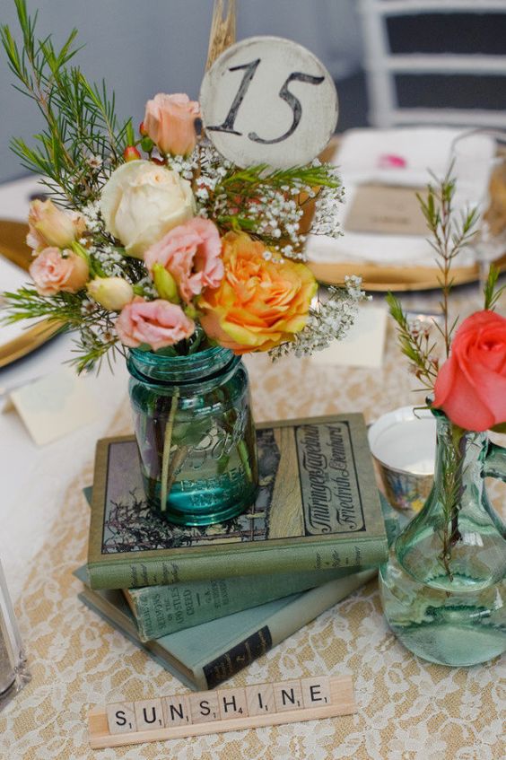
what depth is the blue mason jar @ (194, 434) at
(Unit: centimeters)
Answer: I'd estimate 93.2 centimeters.
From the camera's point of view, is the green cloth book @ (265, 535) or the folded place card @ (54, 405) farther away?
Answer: It would be the folded place card.
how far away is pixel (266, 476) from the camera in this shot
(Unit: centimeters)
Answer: Pixel (266, 476) sits about 101.9 centimeters away.
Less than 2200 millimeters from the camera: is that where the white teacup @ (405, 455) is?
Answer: yes
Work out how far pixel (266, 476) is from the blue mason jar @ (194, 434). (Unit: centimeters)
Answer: approx 10.6 centimeters
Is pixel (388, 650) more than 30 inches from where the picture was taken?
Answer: yes
